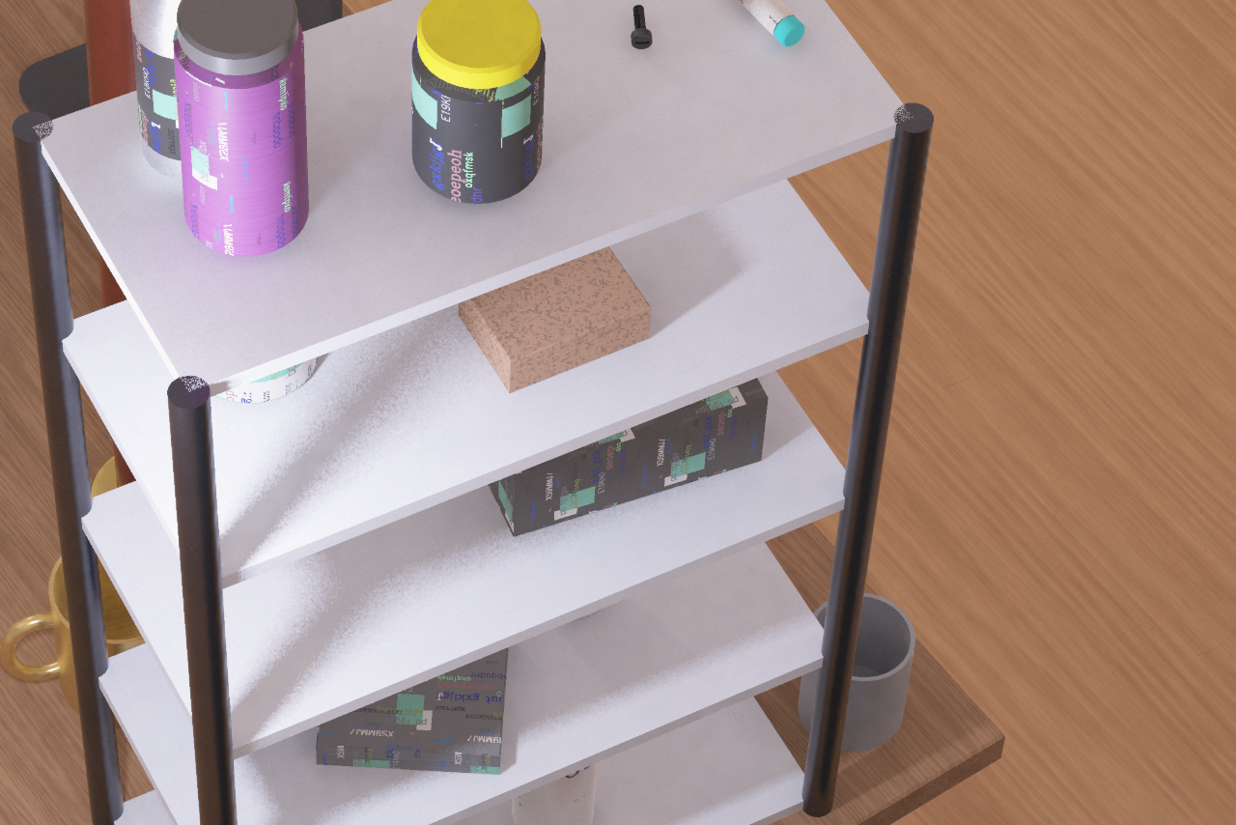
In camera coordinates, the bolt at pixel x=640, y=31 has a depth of 7.2 ft.
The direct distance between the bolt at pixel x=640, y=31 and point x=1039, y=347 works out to 6.1 ft.
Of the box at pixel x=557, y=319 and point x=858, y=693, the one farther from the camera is point x=858, y=693.
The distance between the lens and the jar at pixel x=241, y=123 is 6.6 ft.
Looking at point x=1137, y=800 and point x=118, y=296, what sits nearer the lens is point x=118, y=296.
